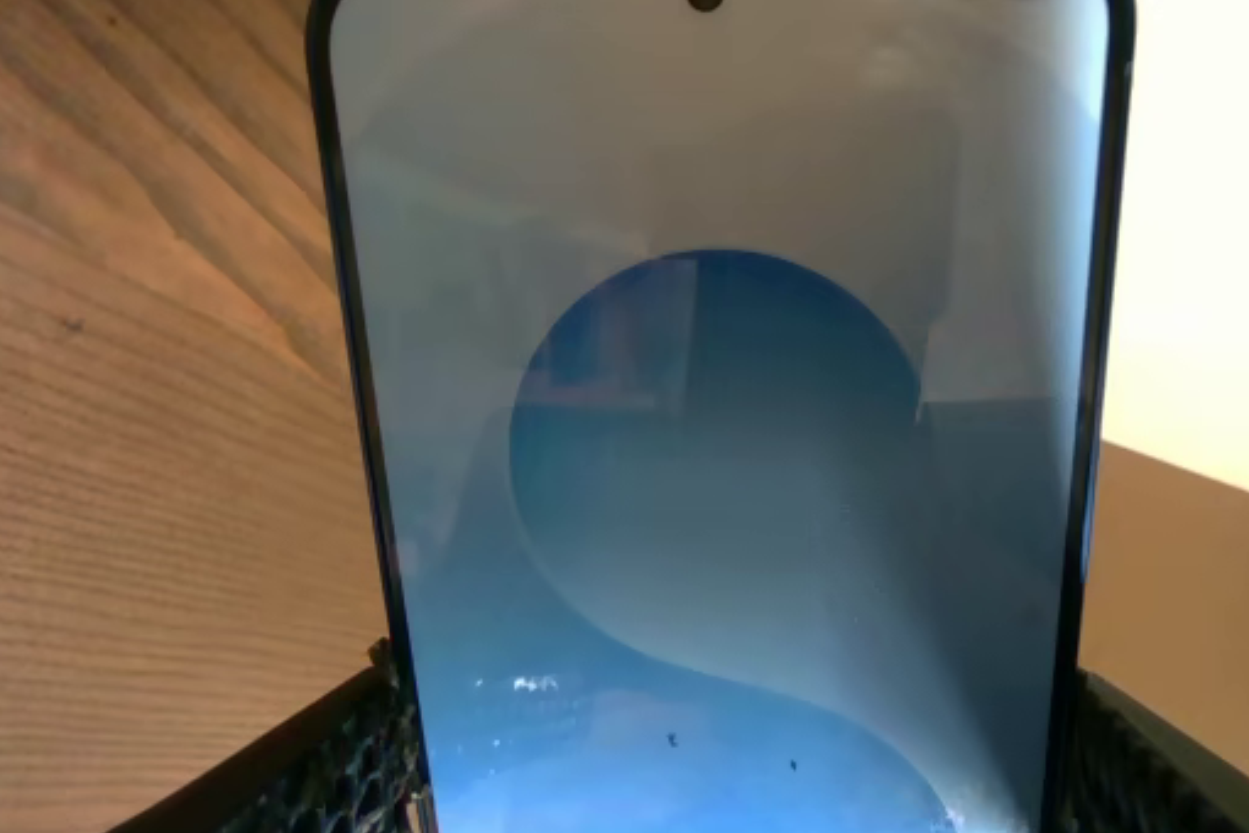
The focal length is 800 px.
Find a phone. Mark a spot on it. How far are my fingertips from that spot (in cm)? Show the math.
Where the fingertips would meet: at (730, 718), depth ≈ 9.5 cm
Phone: at (723, 216), depth ≈ 7.2 cm
Ahead = object depth - fingertip depth = 7.2 - 9.5 = -2.3 cm
Right of the fingertips ≈ 0.0 cm
Down from the fingertips ≈ -5.4 cm
Straight-line distance = sqrt(ahead^2 + right^2 + down^2) = sqrt((-2.3)^2 + 0.0^2 + (-5.4)^2) = 5.9 cm
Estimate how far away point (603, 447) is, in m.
0.077
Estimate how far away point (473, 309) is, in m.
0.074
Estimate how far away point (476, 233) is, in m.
0.072
